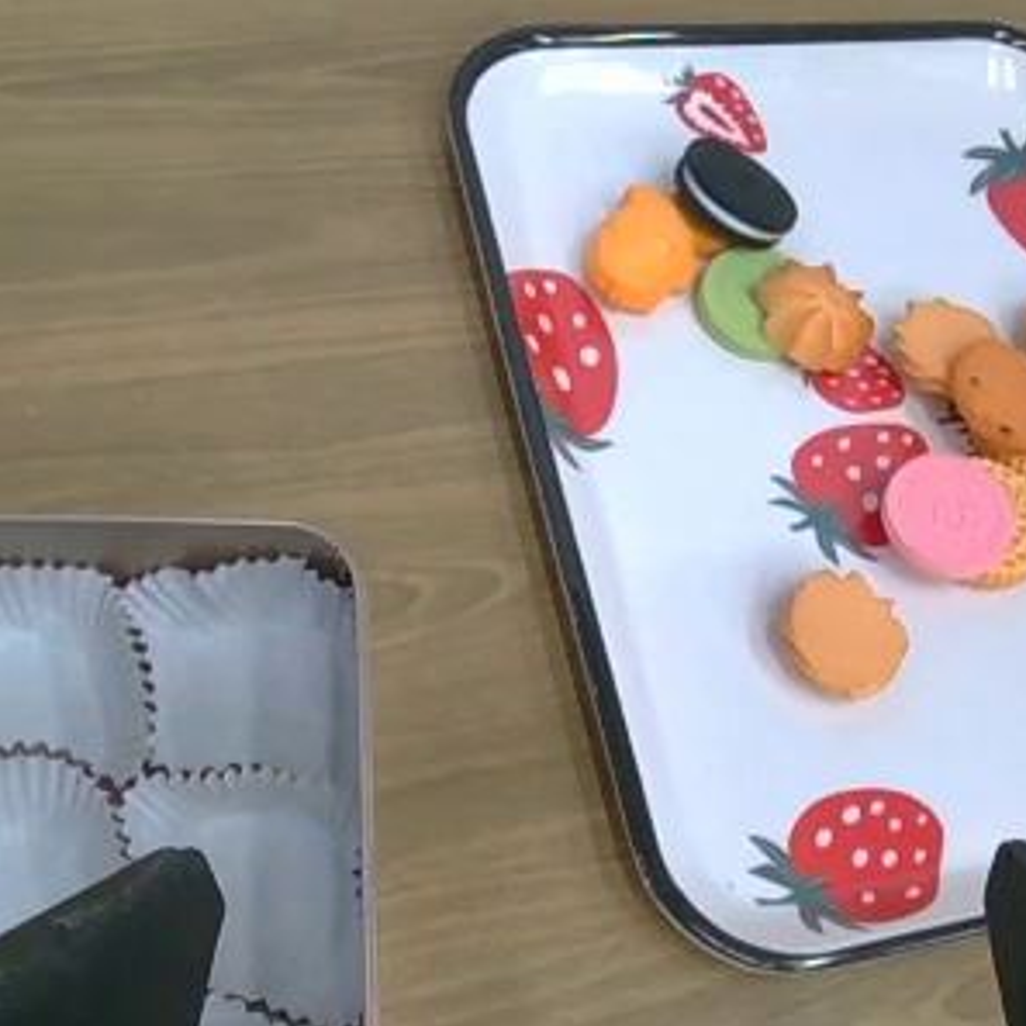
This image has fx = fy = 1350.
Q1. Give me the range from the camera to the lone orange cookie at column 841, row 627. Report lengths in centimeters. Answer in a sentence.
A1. From the lens, the lone orange cookie at column 841, row 627 is about 42.2 cm away.

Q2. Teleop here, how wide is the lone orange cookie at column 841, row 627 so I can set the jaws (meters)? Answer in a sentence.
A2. The breadth of the lone orange cookie at column 841, row 627 is about 0.040 m.

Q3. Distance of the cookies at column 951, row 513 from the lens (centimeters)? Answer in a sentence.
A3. The distance from the camera to the cookies at column 951, row 513 is 44.3 cm.

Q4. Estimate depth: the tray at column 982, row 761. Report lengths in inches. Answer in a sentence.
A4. The tray at column 982, row 761 has a depth from the camera of 17.0 in.

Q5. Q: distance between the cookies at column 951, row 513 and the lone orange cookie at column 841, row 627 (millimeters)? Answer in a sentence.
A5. The estimated distance from the lone orange cookie at column 841, row 627 to the cookies at column 951, row 513 is 59 mm.

